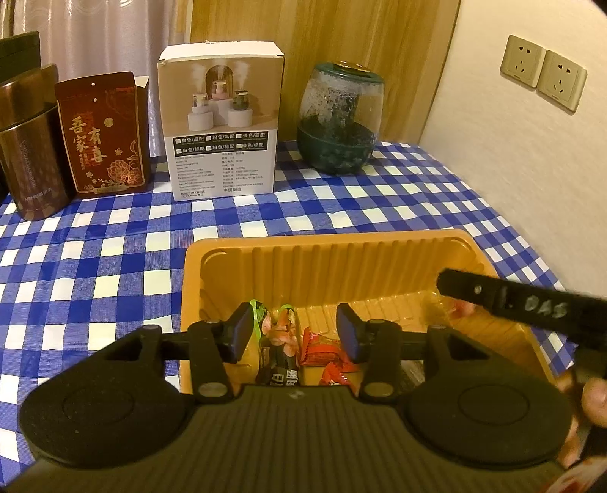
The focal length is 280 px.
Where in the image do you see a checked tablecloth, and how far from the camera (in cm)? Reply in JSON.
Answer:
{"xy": [95, 250], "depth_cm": 25.7}

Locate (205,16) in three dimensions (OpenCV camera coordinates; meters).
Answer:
(-0.127, -0.314, 0.290)

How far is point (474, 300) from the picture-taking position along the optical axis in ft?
0.478

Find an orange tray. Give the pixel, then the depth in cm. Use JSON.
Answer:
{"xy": [333, 254], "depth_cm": 23.2}

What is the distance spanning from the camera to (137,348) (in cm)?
7.7

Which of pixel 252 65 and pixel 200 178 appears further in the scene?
pixel 200 178

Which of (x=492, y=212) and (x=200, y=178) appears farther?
(x=492, y=212)

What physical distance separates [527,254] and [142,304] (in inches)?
21.69

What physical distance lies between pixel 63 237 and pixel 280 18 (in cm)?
42.4

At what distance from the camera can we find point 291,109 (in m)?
0.444

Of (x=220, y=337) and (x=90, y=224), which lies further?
(x=90, y=224)

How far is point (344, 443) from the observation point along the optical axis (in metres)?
0.043

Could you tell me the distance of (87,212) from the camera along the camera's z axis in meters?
0.294

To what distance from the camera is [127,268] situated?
0.824ft

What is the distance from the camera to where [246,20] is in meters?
0.315

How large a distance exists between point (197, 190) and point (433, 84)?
0.536m

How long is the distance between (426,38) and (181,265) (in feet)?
1.938

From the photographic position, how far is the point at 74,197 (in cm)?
31.0

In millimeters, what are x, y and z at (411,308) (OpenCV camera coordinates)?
(117, 70, 265)
